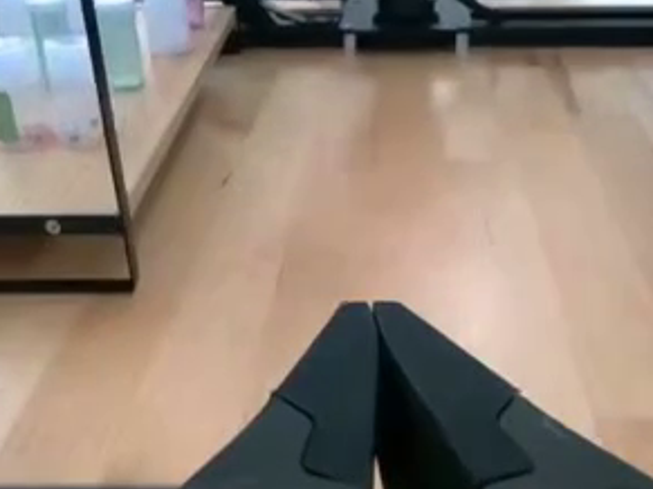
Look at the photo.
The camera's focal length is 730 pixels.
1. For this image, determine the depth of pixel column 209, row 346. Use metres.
about 0.329 metres
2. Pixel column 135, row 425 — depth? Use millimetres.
about 288 millimetres
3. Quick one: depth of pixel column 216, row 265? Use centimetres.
about 38.7 centimetres
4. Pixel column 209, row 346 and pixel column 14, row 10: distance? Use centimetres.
about 37.6 centimetres
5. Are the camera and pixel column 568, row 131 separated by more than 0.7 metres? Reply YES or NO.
NO
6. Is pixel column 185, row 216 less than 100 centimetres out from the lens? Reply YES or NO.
YES
